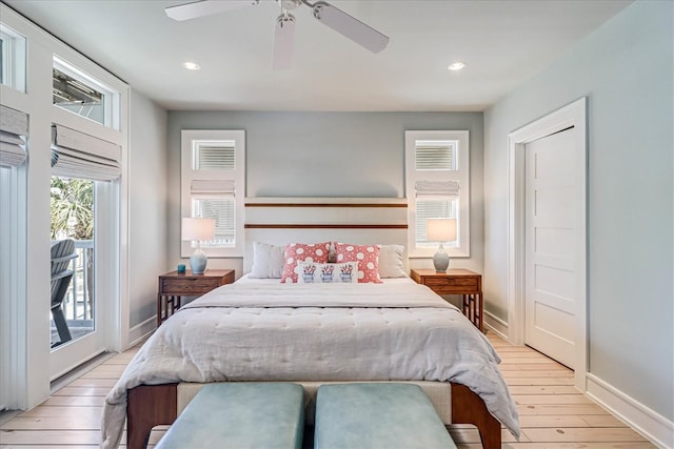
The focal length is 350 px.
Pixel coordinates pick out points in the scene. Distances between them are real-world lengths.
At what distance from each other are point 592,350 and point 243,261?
3.43m

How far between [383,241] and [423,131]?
56.3 inches

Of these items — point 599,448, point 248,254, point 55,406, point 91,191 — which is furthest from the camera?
point 248,254

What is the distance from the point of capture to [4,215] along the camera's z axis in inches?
91.6

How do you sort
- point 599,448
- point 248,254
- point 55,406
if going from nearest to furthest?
point 599,448 → point 55,406 → point 248,254

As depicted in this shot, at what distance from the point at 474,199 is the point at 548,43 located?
6.49 ft

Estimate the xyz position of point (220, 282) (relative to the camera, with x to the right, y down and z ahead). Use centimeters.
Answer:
(-124, 62, 371)

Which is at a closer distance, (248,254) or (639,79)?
(639,79)

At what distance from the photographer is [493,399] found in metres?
1.83

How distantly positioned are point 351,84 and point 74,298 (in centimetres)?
315

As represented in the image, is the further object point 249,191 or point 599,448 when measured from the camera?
point 249,191

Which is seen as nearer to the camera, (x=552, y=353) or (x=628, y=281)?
(x=628, y=281)

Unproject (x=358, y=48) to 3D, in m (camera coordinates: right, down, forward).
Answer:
(0.17, -1.36, 2.70)

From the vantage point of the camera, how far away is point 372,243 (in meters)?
4.14

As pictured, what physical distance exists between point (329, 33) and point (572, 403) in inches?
123

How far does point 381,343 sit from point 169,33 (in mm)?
2563

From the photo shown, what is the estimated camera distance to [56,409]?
91.7 inches

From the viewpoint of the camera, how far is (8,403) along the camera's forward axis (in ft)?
7.57

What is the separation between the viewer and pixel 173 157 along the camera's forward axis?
424cm

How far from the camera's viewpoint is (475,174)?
4.29m

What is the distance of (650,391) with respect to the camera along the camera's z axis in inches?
80.1

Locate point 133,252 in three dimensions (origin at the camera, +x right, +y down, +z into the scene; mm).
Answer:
(-2070, 289, 3531)

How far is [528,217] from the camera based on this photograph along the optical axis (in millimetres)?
3508
